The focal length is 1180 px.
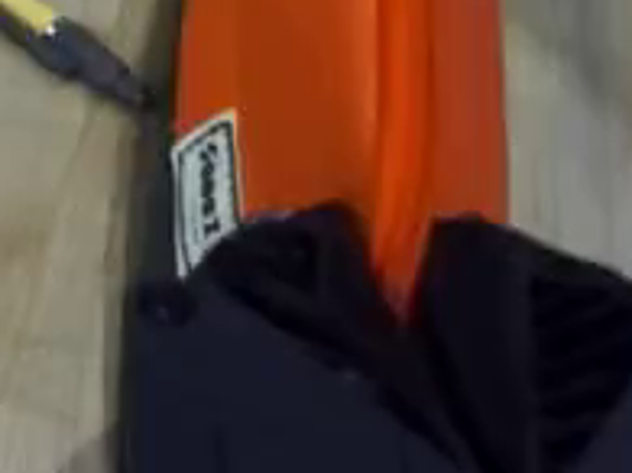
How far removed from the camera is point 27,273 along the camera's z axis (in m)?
0.273

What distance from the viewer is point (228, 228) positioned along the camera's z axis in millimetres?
234

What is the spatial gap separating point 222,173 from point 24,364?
0.065 metres

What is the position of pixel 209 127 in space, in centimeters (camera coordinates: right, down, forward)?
(-2.3, -2.3, 25.4)

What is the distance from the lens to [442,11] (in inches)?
9.49

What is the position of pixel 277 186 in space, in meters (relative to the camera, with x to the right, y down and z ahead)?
(-0.008, -0.010, 0.231)

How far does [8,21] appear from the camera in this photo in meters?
0.309

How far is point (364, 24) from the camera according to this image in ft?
0.761

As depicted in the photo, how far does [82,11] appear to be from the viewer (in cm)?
32.9

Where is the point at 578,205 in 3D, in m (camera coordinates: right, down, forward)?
(0.073, -0.010, 0.357)

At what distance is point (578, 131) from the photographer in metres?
0.377

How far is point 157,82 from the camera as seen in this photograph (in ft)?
1.064

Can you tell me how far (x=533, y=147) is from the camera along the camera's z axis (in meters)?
0.366
